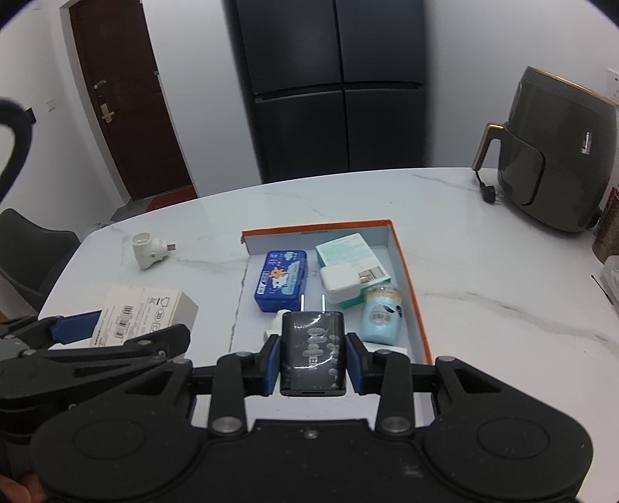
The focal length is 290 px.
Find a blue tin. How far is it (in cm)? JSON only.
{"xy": [280, 284], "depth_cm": 36.9}
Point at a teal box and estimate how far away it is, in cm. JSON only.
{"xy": [347, 248], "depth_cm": 40.3}
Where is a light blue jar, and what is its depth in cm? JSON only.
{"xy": [381, 314], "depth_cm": 30.6}
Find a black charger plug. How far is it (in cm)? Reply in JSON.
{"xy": [312, 344], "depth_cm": 13.2}
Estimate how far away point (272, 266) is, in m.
0.395
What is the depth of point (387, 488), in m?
0.039
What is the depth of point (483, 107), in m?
0.794
